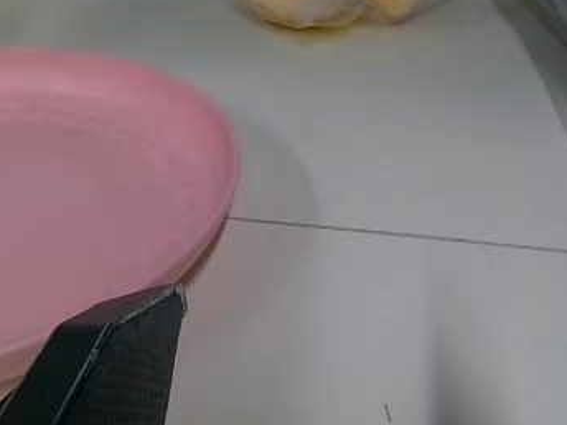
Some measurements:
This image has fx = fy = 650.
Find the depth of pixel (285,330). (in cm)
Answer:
~19.3 cm.
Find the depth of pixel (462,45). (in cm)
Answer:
~41.9 cm.
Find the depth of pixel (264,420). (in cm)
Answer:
~16.2 cm.
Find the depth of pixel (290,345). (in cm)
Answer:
~18.7 cm.
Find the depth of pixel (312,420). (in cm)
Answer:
~16.4 cm.
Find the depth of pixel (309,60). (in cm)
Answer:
~38.4 cm.
